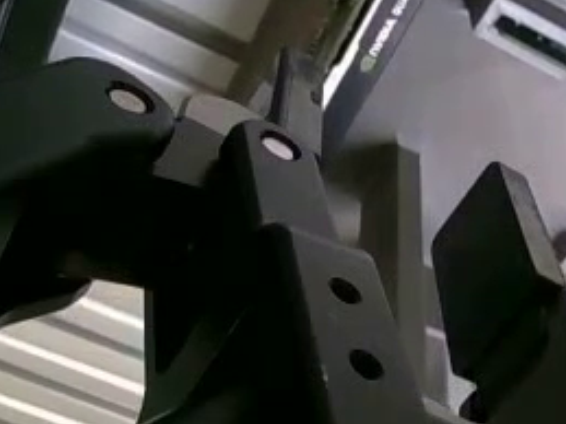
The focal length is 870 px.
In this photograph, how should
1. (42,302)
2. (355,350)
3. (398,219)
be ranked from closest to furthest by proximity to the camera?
(355,350) < (42,302) < (398,219)

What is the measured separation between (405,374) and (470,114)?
0.785ft

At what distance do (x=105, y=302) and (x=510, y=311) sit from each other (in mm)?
283

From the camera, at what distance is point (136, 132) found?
0.352ft

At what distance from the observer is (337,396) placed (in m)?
0.073

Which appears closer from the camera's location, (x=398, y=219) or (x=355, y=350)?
(x=355, y=350)

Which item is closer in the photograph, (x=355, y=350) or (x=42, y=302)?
(x=355, y=350)

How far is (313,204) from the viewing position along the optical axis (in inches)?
4.20

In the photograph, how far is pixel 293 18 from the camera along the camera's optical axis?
291 millimetres

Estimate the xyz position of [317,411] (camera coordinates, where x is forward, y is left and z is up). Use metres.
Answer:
(0.071, -0.003, -0.016)

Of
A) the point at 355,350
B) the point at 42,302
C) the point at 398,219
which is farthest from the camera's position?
the point at 398,219

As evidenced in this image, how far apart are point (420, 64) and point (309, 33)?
4.9 centimetres

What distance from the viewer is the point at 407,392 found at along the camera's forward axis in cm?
7.8

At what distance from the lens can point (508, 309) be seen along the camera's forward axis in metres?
0.128

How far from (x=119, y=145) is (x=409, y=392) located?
0.046m

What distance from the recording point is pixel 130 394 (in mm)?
421

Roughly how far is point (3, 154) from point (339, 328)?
39 millimetres

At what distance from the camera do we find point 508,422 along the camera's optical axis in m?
0.113

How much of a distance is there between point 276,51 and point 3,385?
0.225 m

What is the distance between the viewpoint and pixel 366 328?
0.274ft

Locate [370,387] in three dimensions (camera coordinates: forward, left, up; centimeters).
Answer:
(7.6, -0.8, -1.5)

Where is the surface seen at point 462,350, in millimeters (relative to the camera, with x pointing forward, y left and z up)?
(136, -29, -22)
